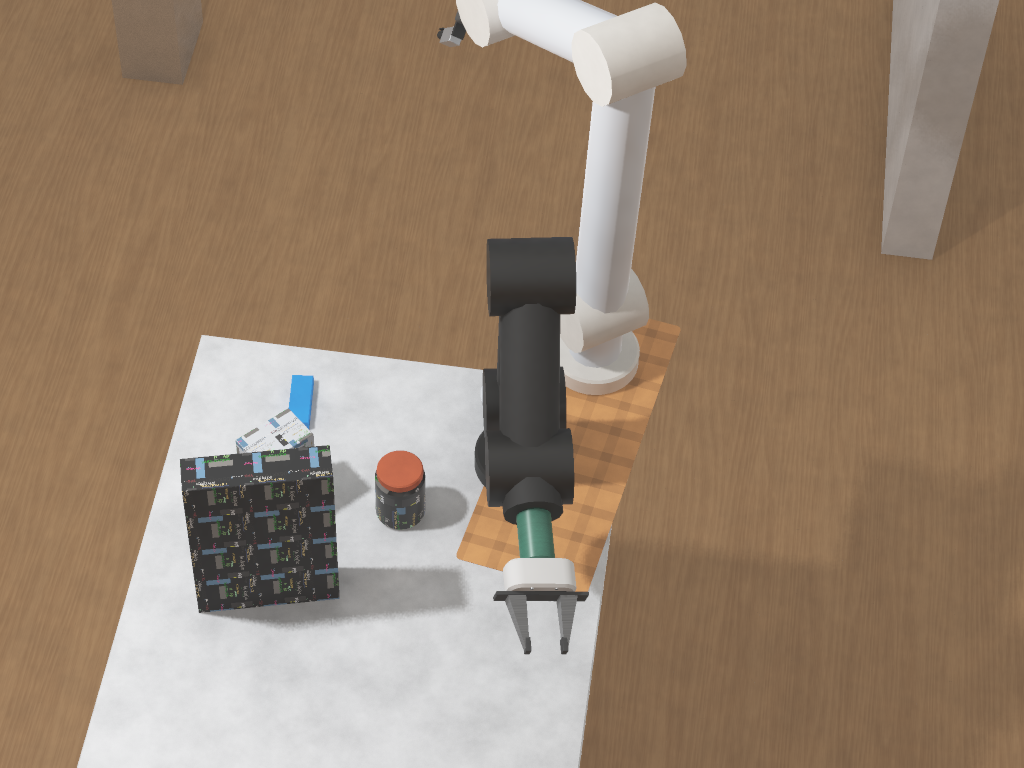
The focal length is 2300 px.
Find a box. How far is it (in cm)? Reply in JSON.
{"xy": [261, 527], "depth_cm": 314.7}
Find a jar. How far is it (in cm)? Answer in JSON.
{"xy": [400, 490], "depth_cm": 331.2}
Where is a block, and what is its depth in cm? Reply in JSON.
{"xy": [302, 397], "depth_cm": 351.6}
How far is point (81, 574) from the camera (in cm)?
439.9
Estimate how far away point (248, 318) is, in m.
4.81
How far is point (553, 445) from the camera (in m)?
3.12
